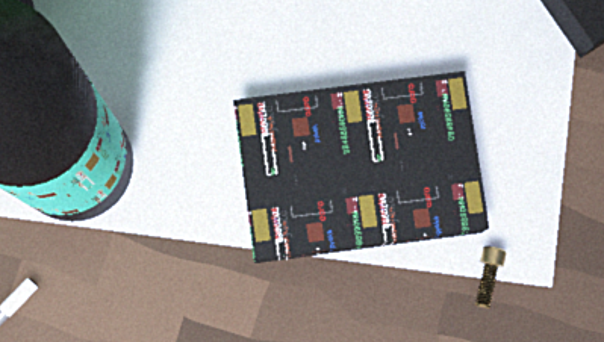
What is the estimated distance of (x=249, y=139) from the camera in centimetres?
72.9

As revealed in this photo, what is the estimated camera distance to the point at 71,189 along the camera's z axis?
2.084 feet

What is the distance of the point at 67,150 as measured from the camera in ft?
1.851

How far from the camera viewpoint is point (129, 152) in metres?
0.733

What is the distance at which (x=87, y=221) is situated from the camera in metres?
0.745

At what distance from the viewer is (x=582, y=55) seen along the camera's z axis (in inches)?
30.36

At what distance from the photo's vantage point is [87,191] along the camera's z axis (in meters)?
0.661

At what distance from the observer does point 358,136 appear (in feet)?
2.399
